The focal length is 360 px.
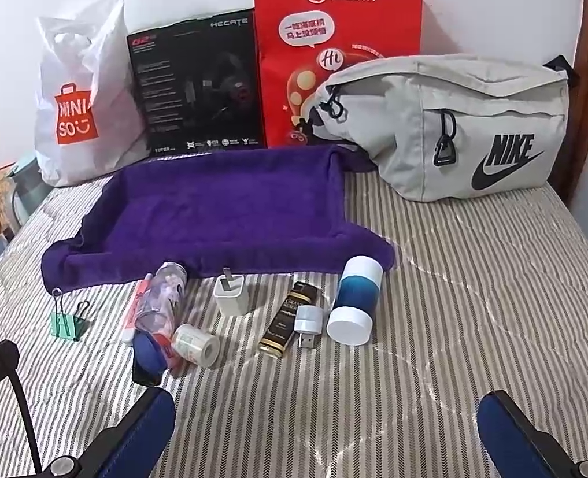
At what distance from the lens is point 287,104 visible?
0.507 metres

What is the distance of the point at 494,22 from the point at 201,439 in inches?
28.07

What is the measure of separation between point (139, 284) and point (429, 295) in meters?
0.303

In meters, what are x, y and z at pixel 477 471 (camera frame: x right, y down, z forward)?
(0.127, 0.161, 0.185)

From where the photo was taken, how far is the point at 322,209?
0.425 m

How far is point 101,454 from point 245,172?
46.2 centimetres

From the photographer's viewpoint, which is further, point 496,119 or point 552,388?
point 496,119

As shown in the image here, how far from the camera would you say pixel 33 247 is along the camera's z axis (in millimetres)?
457

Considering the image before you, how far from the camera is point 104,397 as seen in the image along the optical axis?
259 millimetres

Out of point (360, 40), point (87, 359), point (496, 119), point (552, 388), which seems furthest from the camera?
point (360, 40)

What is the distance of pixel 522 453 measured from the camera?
63 millimetres

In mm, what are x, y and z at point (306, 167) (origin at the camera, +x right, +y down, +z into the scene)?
(16, -100, 490)

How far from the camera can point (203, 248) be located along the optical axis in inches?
13.41

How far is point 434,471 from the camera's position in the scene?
0.193 meters

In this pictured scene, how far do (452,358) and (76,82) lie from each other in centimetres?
63.5

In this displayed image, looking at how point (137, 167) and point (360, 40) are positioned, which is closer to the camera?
point (360, 40)

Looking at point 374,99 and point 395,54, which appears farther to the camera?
point 395,54

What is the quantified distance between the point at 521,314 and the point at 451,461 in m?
0.168

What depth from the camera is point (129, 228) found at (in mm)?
443

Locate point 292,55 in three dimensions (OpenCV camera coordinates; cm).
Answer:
(-0.7, -26.2, 45.9)

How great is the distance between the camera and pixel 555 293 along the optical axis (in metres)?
0.302

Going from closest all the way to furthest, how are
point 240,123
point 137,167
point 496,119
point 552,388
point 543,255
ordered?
1. point 552,388
2. point 543,255
3. point 496,119
4. point 137,167
5. point 240,123

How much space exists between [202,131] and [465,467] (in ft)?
1.908
